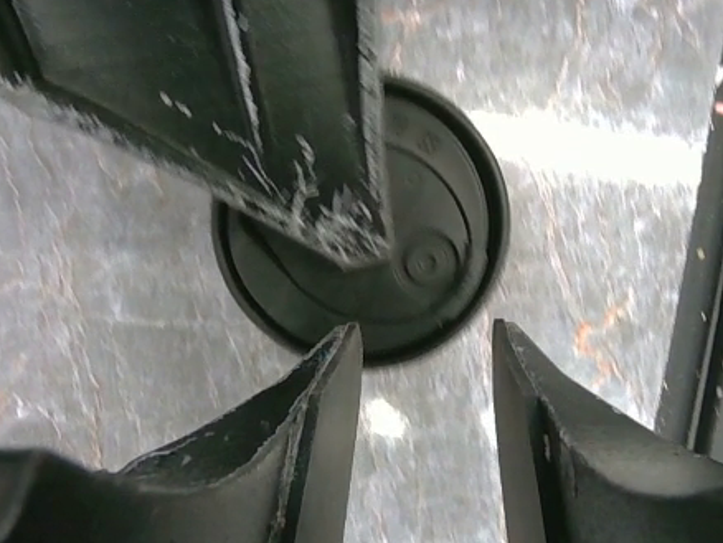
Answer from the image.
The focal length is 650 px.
Operator: Is the round black plastic lid near (x=439, y=240) less than 0.08 m from the camera? (yes/no)
Robot: no
Operator: Using depth, how far is the spot at (x=165, y=10) from the round black plastic lid near (x=439, y=240)?
Robot: 0.09 m
Operator: Based on this photo, what's the distance between the spot at (x=438, y=472) and the spot at (x=197, y=484)?
Robot: 0.24 m
